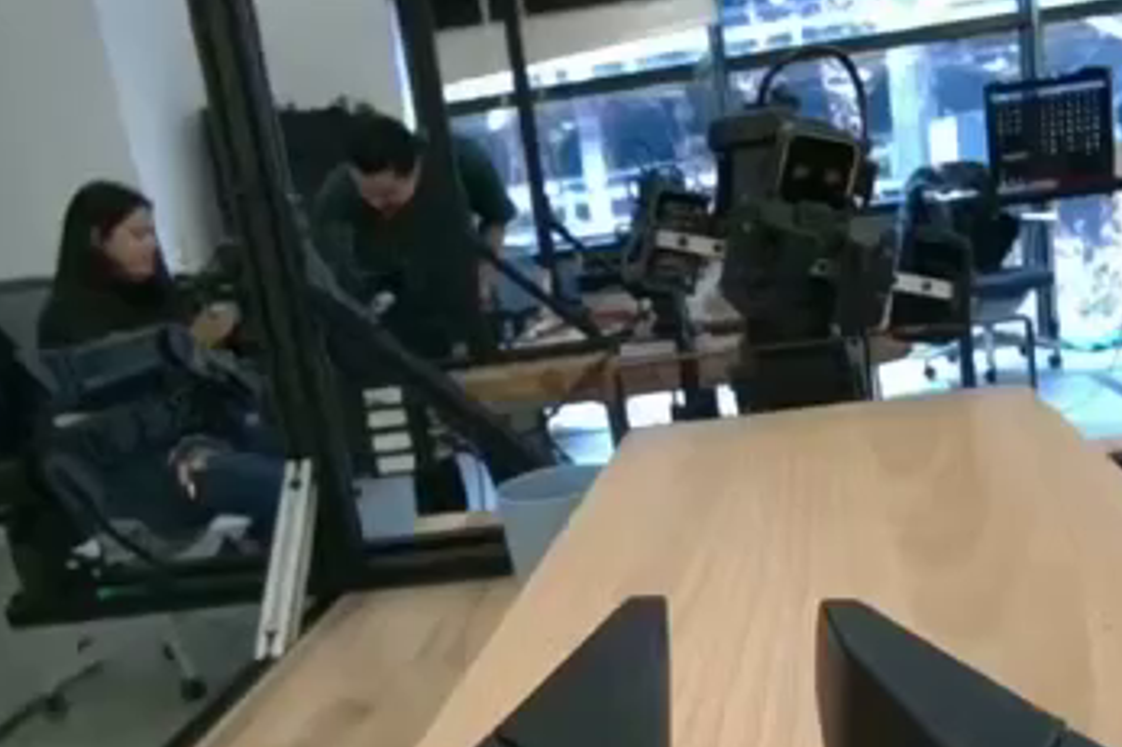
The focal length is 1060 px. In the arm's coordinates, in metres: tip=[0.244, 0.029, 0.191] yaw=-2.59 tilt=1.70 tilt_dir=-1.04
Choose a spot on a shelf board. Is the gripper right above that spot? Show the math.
Shelf board: pixel (835, 567)
Going straight down, the gripper lands: below the picture
Error right in the picture ≈ 0.031 m
Error up in the picture ≈ 0.194 m
Picture right, in the arm's axes = (cos(yaw), sin(yaw)) = (cos(-2.59), sin(-2.59)) = (-0.852, -0.524)
Picture up, in the arm's axes = (-sin(yaw), cos(yaw)) = (0.524, -0.852)
Move = error right × picture right + error up × picture up = 0.031 × (-0.852, -0.524) + 0.194 × (0.524, -0.852) = (0.075, -0.182) m
New position = tip + move = (0.244, 0.029) + (0.075, -0.182) = (0.319, -0.153) m
Length of the move = √(0.075² + (-0.182)²) = 0.197 m
Lined up (within 0.02 m)? 0.197 ≥ 0.02, so no
